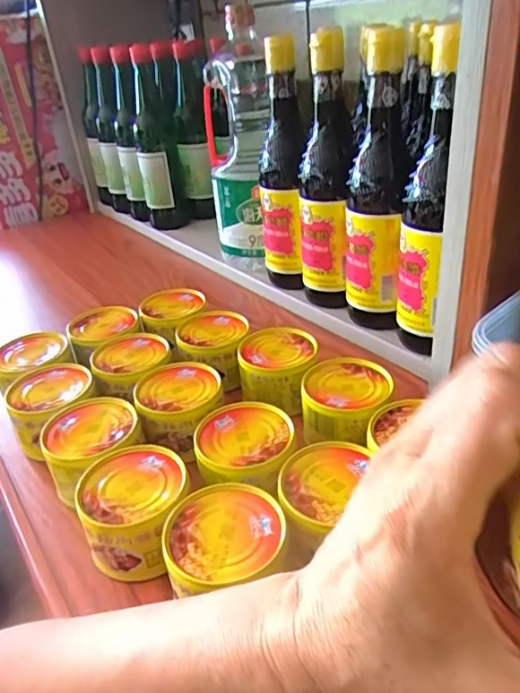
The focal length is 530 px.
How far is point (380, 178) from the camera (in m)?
0.45
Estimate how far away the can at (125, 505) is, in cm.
34.9
